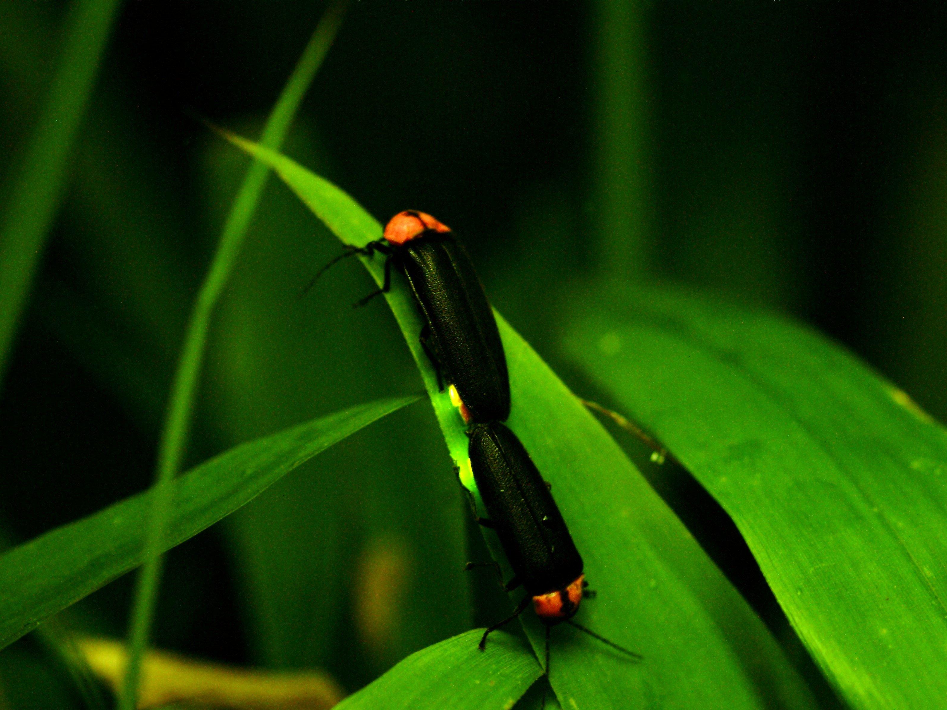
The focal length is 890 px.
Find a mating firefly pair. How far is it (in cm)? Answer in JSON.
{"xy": [484, 413], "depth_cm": 3.4}
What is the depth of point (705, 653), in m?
0.030
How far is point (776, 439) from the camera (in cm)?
3.4
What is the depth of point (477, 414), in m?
0.035
